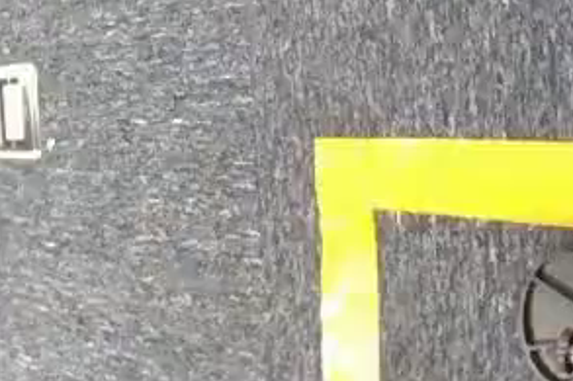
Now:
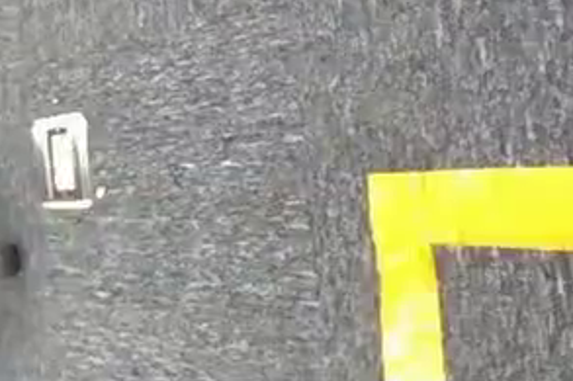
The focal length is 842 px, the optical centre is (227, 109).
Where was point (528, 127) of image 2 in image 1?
[471, 101]
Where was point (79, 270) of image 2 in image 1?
[26, 220]
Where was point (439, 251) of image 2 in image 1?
[380, 215]
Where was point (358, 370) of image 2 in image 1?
[297, 326]
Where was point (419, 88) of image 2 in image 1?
[368, 58]
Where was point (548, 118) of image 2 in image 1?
[490, 92]
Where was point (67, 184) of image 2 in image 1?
[17, 134]
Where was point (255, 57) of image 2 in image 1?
[209, 18]
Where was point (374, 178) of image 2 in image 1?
[321, 143]
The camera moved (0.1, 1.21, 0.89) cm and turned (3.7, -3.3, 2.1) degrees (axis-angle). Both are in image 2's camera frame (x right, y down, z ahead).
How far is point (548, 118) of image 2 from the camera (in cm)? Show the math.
Same point in image 1: (490, 92)
Lens distortion: small
Corrected for the turn = (490, 92) rotated by (-3.7, 3.3, -2.1) degrees = (545, 136)
Parallax in y = 136 - 118 = 18 px
Pixels from centre = 136 - 109 = 27 px
Depth = (focal length * move down - pixels from centre * move ahead) / parallax = (842 * 1.21 - 27 * 0.89) / 18 = (1018.82 - 24.03) / 18 = 994.79 / 18 = 55.3 cm
